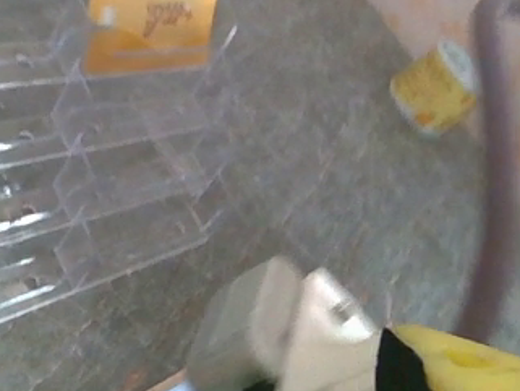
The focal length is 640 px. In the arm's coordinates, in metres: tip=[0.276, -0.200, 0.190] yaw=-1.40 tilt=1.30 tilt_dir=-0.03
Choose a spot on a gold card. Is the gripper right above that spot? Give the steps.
Gold card: at (154, 13)
Going straight down, the gripper lands: below the picture
Error right in the picture ≈ 0.044 m
Error up in the picture ≈ 0.217 m
Picture right, in the arm's axes = (cos(yaw), sin(yaw)) = (cos(-1.40), sin(-1.40)) = (0.170, -0.985)
Picture up, in the arm's axes = (-sin(yaw), cos(yaw)) = (0.985, 0.170)
Move = error right * picture right + error up * picture up = 0.044 * (0.170, -0.985) + 0.217 * (0.985, 0.170) = (0.221, -0.006) m
Target = tip + move = (0.276, -0.200) + (0.221, -0.006) = (0.497, -0.206) m
Length of the move = sqrt(0.221^2 + (-0.006)^2) = 0.221 m
Lined up (within 0.02 m)? 0.221 >= 0.02, so no
